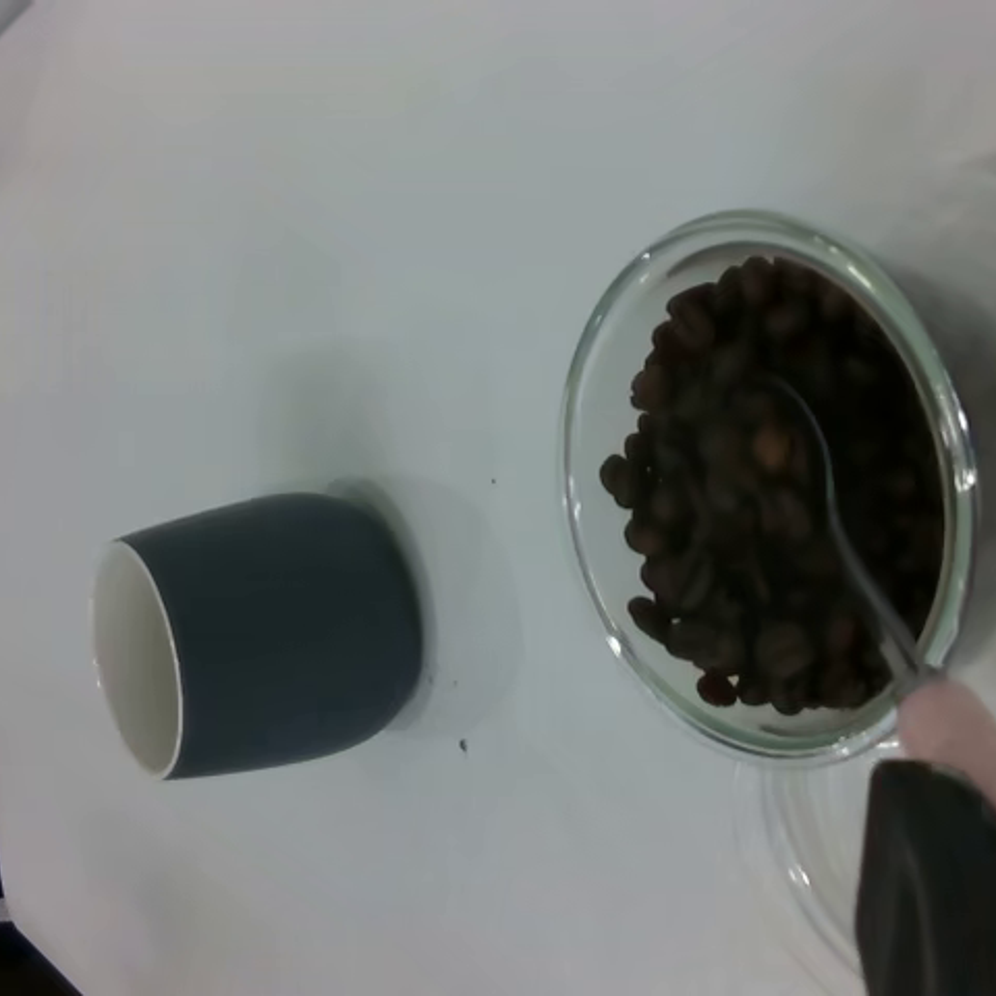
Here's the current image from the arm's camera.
Ignore everything else; how wide is the cup at x=256, y=623 in cm? Roughly is fine. Answer in JSON.
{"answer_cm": 11}
What is the depth value of the cup at x=256, y=623 in cm? Roughly is fine. Answer in JSON.
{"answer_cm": 39}
